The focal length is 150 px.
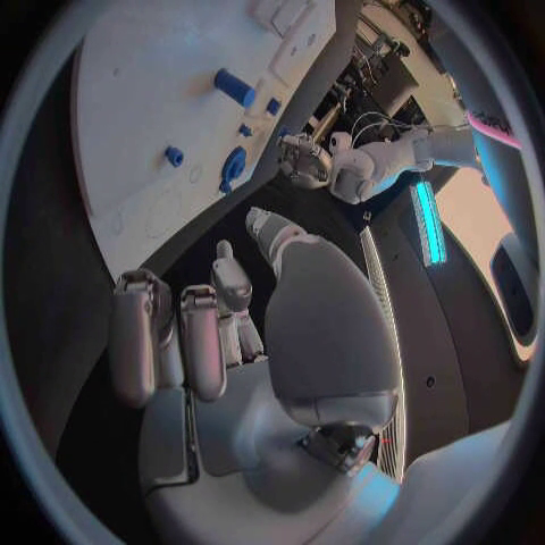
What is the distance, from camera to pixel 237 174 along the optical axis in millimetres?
270

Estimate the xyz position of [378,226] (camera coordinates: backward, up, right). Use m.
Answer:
(-2.135, 0.622, 1.850)

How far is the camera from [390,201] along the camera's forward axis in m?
2.06

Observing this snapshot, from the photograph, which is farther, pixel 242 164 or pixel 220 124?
pixel 242 164

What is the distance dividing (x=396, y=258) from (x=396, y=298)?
0.48 meters

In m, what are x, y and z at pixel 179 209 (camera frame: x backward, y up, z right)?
(-0.203, 0.077, -0.133)

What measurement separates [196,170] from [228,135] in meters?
0.07

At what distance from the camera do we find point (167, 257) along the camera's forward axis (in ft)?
0.86

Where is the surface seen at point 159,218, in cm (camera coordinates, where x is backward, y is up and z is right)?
(-16.7, 5.7, -14.1)

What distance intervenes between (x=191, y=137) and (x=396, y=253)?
2.24m

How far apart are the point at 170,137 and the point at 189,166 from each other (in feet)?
0.19

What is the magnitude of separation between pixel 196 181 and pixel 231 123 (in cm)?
8.3

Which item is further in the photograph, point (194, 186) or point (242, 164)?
point (242, 164)

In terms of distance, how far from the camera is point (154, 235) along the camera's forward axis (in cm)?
17.8

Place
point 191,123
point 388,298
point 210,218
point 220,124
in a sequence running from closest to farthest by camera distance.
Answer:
1. point 191,123
2. point 220,124
3. point 210,218
4. point 388,298

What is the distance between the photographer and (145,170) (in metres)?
0.10

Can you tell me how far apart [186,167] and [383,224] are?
2.79 m

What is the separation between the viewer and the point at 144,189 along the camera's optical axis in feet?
0.37

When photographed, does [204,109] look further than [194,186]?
No

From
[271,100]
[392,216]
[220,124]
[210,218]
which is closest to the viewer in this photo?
[220,124]

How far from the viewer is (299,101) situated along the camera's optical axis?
314 mm

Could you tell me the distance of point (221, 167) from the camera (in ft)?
0.79

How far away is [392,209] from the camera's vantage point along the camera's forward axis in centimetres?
195.4
